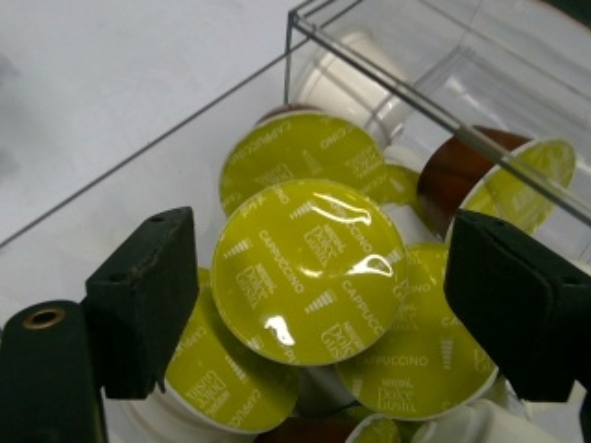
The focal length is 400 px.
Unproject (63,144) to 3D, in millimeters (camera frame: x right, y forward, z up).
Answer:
(-137, 233, 45)

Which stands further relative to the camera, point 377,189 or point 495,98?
point 495,98

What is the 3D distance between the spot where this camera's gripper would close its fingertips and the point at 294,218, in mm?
10

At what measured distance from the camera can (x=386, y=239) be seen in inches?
4.30

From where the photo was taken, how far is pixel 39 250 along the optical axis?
0.10 meters

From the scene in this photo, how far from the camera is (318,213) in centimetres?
11.4

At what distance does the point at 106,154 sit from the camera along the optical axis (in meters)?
0.23

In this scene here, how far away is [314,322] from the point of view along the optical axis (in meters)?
0.10

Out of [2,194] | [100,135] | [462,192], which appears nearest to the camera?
[462,192]

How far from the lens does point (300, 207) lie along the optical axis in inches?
4.56

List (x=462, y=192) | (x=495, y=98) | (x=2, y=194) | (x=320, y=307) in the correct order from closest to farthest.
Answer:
(x=320, y=307), (x=462, y=192), (x=2, y=194), (x=495, y=98)

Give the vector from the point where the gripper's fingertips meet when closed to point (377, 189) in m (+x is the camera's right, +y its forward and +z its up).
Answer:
(0.019, 0.016, 0.017)

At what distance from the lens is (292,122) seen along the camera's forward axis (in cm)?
11.3

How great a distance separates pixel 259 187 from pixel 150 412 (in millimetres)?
68

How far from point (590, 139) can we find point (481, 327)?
239 millimetres

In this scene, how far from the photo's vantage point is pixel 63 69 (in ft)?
0.86

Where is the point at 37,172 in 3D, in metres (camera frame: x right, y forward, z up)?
(-0.145, 0.223, 0.028)

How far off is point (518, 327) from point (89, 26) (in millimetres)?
324

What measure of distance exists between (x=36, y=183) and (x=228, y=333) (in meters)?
0.17

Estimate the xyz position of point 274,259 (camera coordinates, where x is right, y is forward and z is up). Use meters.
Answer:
(-0.006, 0.110, -0.010)

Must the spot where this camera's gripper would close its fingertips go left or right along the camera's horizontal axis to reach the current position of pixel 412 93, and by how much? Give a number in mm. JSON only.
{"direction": "right", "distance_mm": 26}

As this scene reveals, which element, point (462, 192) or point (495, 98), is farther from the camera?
point (495, 98)

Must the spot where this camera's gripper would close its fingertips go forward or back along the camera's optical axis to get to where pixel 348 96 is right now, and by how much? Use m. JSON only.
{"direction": "forward", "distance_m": 0.028}

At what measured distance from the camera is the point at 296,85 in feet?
0.46

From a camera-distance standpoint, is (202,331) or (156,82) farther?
(156,82)

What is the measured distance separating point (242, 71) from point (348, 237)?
0.671ft

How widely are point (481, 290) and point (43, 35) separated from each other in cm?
32.2
